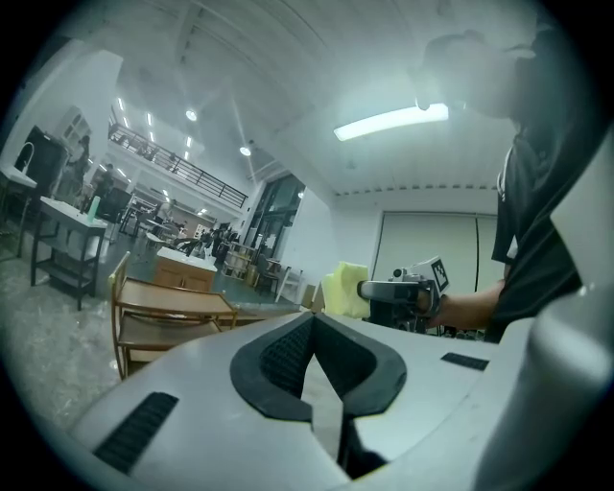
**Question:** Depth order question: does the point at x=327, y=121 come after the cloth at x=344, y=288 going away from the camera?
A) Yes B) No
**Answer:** A

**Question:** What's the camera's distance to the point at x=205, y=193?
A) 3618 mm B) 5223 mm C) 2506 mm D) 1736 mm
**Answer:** B

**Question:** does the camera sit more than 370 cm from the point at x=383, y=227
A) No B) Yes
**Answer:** A

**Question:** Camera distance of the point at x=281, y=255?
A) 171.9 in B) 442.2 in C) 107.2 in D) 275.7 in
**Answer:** A

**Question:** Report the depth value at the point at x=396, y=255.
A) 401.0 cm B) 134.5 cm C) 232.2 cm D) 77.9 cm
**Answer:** C

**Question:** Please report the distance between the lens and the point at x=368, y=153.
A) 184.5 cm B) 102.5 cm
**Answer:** A

